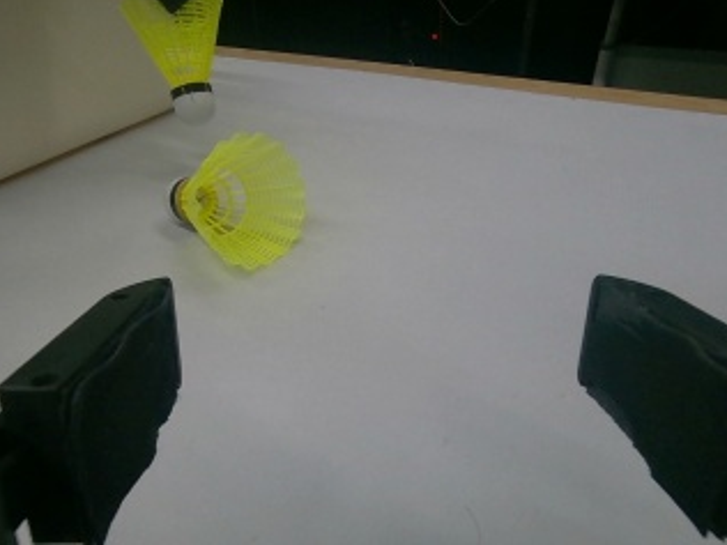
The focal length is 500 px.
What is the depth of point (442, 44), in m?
1.778
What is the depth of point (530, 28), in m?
1.651
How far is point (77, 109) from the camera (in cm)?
37.4
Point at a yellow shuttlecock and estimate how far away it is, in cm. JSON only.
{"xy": [238, 201], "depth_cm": 26.9}
